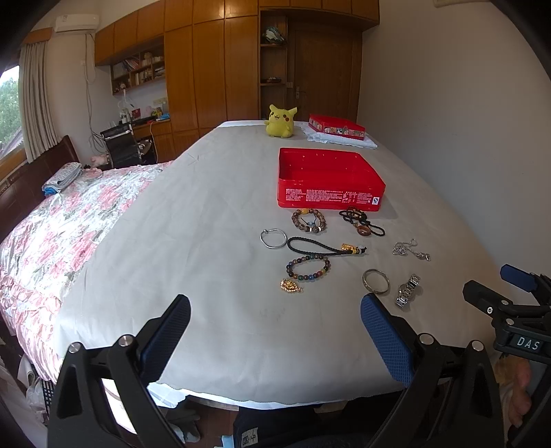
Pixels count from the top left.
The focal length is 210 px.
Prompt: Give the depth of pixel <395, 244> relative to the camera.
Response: 0.375 meters

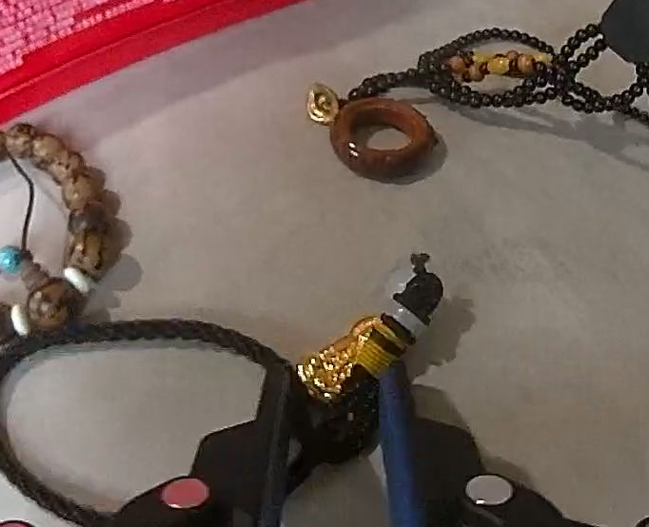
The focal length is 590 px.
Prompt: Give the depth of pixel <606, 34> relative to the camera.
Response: 0.136 meters

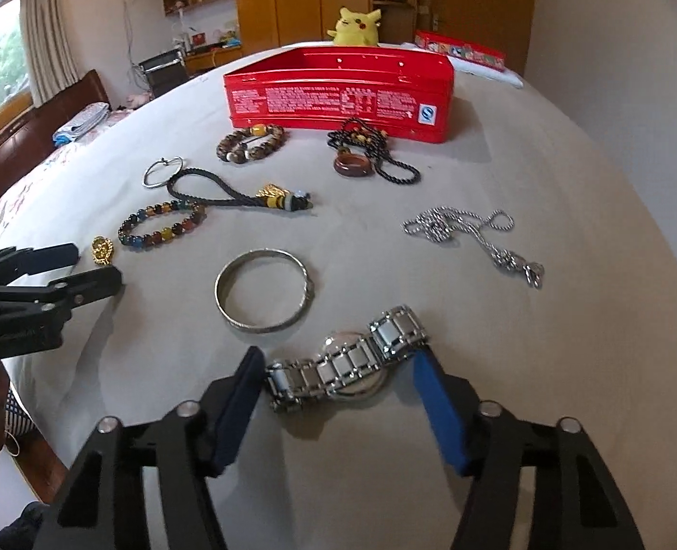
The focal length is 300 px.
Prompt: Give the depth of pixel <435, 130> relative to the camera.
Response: 0.245 meters

